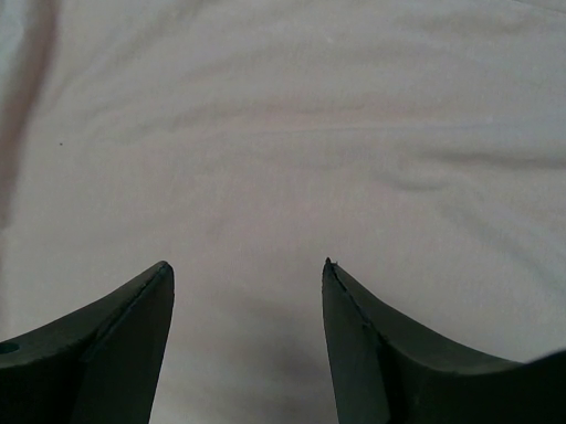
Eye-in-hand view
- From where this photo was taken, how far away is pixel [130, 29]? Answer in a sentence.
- Relative to the camera, pixel [130, 29] sits at a depth of 29.0 centimeters.
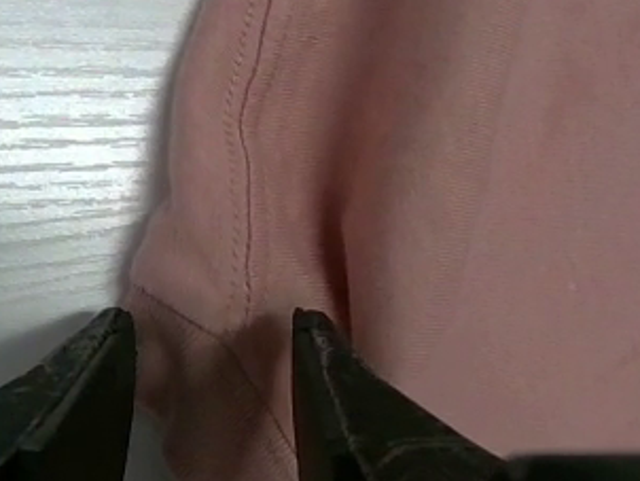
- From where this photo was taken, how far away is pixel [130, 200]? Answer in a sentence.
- Relative to the camera, pixel [130, 200] sits at a depth of 15.4 centimeters.
